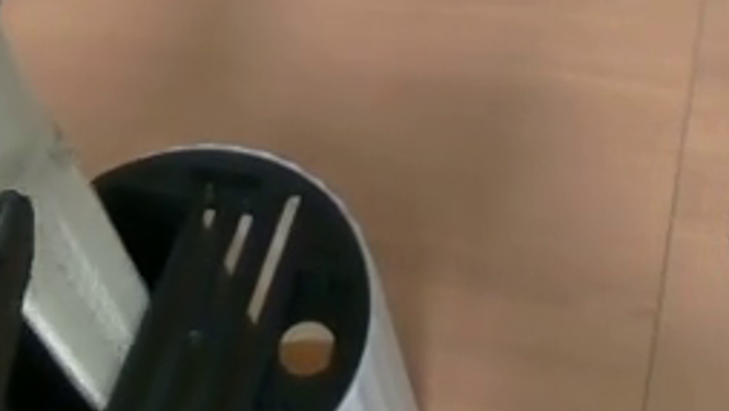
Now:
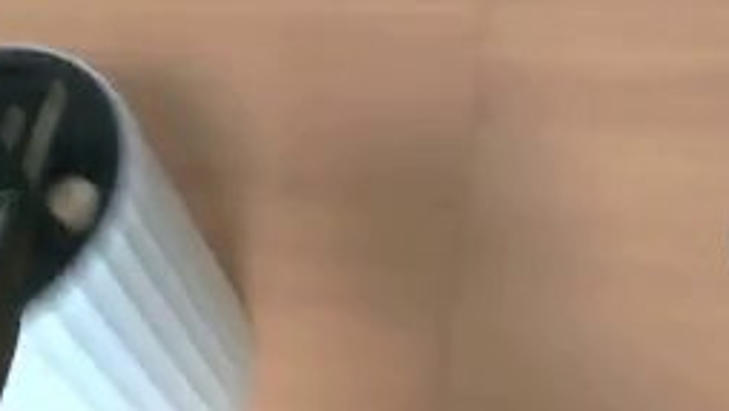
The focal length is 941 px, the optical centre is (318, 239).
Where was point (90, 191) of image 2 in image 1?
[329, 341]
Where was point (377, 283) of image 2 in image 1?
[563, 395]
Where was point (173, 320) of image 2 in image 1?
out of view
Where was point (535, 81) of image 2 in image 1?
out of view
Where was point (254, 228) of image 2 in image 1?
[429, 316]
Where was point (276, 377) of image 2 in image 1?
out of view
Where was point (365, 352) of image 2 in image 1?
out of view
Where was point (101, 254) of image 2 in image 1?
out of view
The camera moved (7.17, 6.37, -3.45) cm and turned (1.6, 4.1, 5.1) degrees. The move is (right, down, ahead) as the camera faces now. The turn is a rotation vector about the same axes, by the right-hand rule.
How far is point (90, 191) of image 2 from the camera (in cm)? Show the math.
Match in image 1: (329, 341)
Lens distortion: small
With the camera's turn undone = (329, 341) rotated by (-1.6, -4.1, -5.1) degrees = (272, 369)
Parallax in x = 272 - 90 = 182 px
Pixels from centre = 272 - 318 = -46 px
Depth = (focal length * move right - pixels from centre * move ahead) / parallax = (941 * 7.17 - (-46) * (-3.45)) / 182 = (6746.97 - 158.7) / 182 = 6588.27 / 182 = 36.2 cm
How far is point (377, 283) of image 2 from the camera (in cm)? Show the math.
Match in image 1: (563, 395)
Lens distortion: small
With the camera's turn undone = (563, 395) rotated by (-1.6, -4.1, -5.1) degrees = (507, 400)
Parallax in x = 507 - 377 = 130 px
Pixels from centre = 507 - 318 = 189 px
Depth = (focal length * move right - pixels from centre * move ahead) / parallax = (941 * 7.17 - 189 * (-3.45)) / 130 = (6746.97 - (-652.05)) / 130 = 7399.02 / 130 = 56.9 cm
